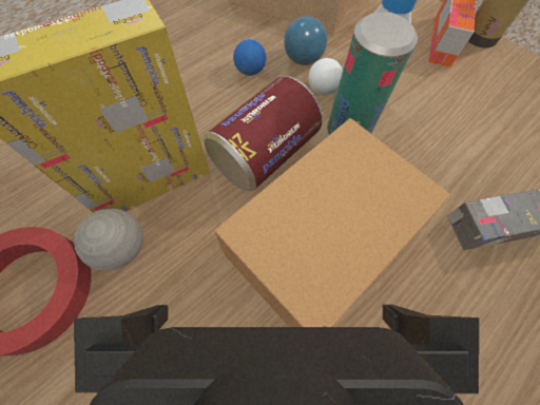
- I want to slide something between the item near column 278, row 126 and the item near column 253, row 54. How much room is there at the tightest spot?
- 5.5 cm
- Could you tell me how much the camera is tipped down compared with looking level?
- 65°
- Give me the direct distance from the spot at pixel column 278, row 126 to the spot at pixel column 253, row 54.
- 14.1 cm
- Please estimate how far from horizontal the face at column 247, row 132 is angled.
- 10°
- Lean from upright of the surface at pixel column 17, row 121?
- 0°
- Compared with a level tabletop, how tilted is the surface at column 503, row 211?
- 0°
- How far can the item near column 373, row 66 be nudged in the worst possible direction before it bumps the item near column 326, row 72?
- 2.4 cm
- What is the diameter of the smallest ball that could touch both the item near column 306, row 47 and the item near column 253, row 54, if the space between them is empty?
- 2.6 cm
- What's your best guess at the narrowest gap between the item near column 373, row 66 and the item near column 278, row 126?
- 1.7 cm
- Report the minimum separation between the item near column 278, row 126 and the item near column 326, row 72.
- 4.9 cm
